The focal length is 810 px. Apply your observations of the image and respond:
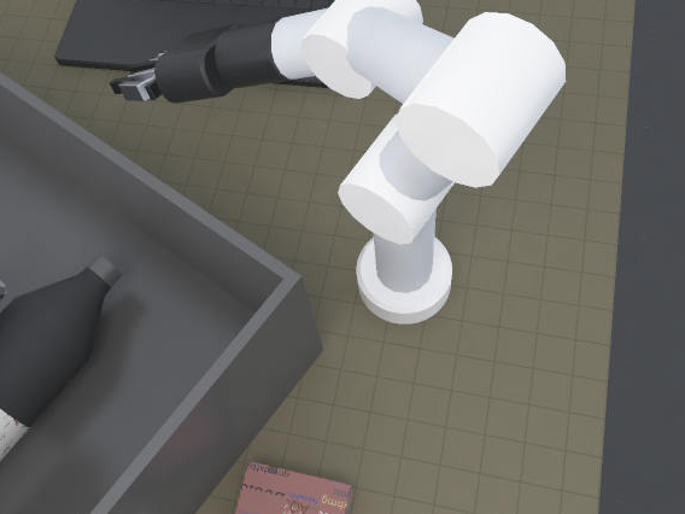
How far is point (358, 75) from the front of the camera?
0.601 meters

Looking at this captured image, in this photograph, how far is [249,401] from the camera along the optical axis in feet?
2.112

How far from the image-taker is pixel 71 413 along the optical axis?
0.730 meters

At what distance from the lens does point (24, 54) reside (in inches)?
36.31

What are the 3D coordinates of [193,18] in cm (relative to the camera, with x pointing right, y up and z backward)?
(-17.0, 27.3, -90.9)

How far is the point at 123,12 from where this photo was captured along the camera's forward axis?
3.023 ft

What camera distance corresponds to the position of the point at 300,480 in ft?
2.189

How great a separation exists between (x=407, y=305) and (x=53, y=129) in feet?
1.145

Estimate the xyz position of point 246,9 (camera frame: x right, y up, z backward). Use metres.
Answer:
(-0.109, 0.282, -0.908)

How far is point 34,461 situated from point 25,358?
109mm

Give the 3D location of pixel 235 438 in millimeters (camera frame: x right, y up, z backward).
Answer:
(-89, -151, -668)

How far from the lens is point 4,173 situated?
849 millimetres

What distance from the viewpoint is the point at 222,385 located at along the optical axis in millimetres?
575

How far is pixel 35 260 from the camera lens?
2.628 ft
